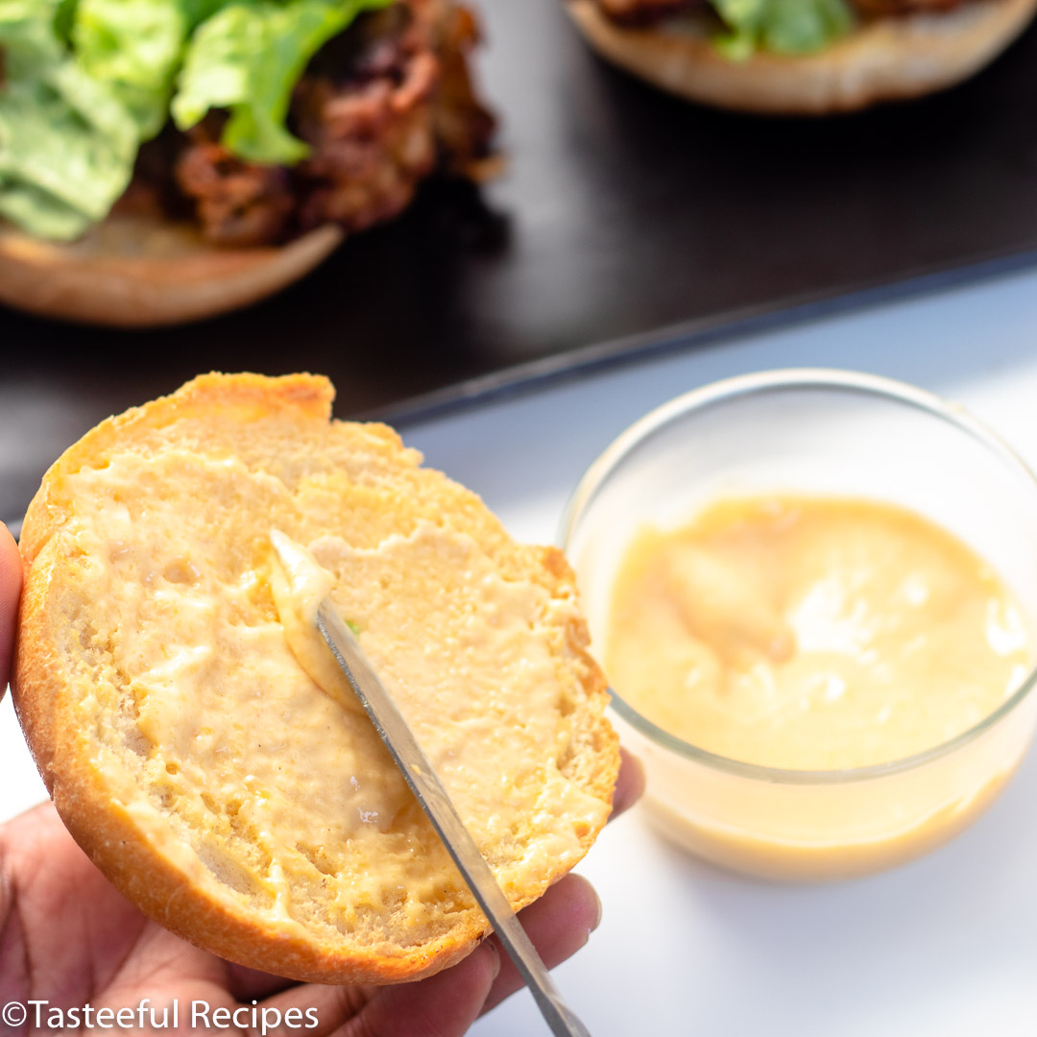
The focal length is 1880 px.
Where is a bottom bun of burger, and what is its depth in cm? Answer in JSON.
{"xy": [264, 711], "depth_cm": 28.8}
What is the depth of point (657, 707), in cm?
34.3
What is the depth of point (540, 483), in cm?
42.4
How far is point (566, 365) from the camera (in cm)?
43.1
